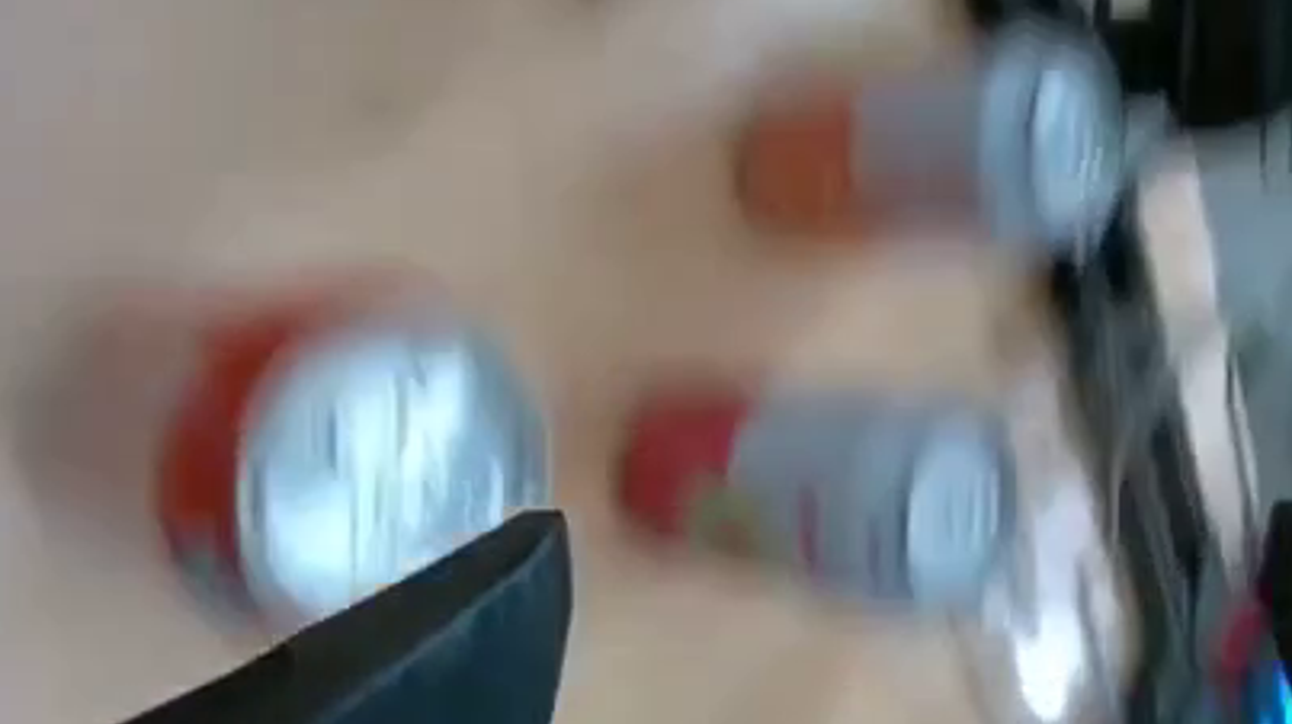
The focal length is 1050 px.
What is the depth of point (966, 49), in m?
0.481
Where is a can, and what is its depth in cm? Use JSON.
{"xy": [851, 485], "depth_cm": 28.0}
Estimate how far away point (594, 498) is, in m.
0.342
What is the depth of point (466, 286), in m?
0.305
